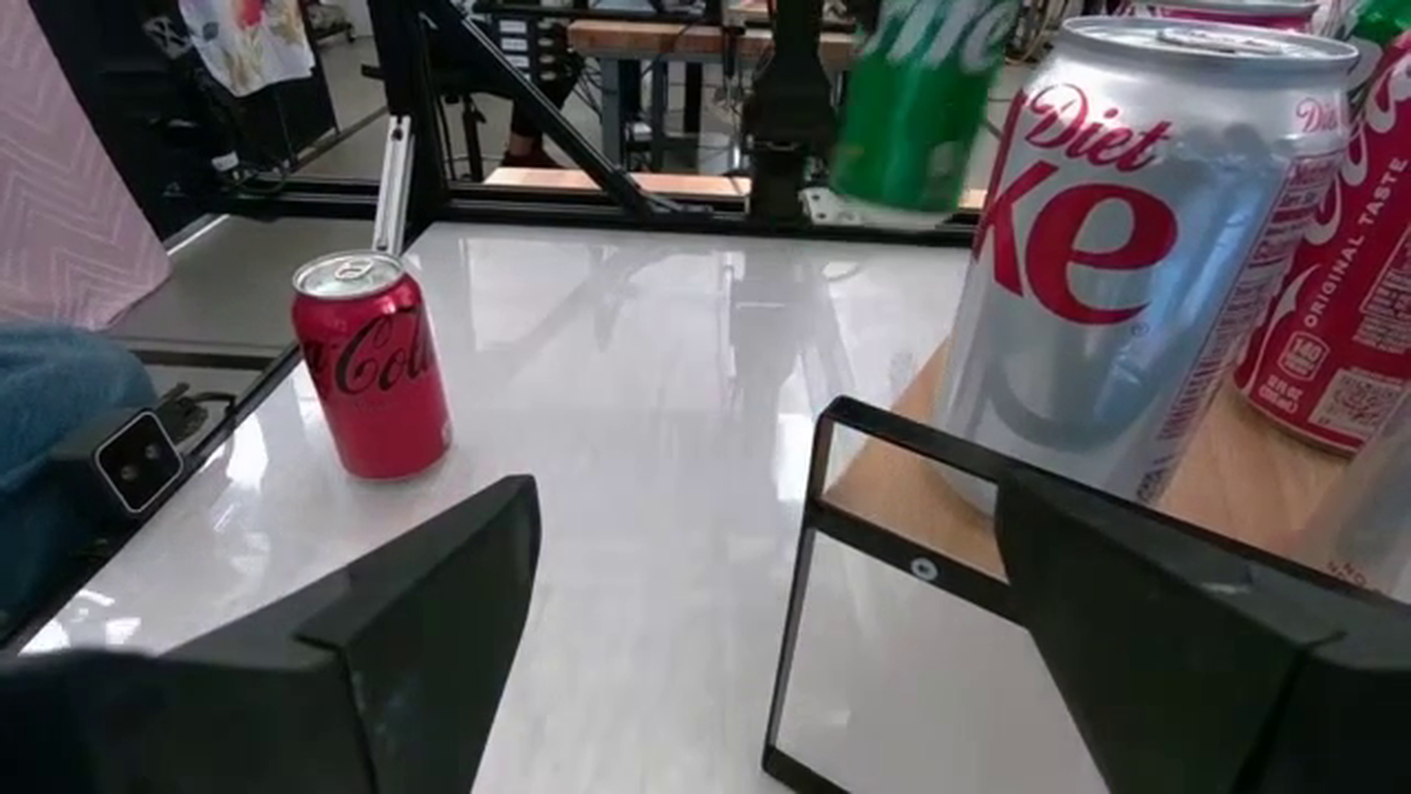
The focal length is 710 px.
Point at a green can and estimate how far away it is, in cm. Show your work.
Position in the image: (933, 51)
Endpoints: (850, 82), (979, 122)
Size in pixels = √((979 − 850)² + (122 − 82)²) = 135 px
Actual size ≈ 6.1 cm
Depth = focal length × actual size ÷ size in pixels = 710 × 6.1 ÷ 135 = 32.1 cm
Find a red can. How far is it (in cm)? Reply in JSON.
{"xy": [360, 305], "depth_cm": 36.4}
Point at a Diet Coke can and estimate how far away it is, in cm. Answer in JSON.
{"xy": [1173, 142], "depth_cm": 13.3}
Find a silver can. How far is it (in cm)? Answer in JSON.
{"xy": [1354, 539], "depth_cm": 16.6}
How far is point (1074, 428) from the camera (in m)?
0.170
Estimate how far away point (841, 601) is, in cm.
24.0
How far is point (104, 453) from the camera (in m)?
0.368
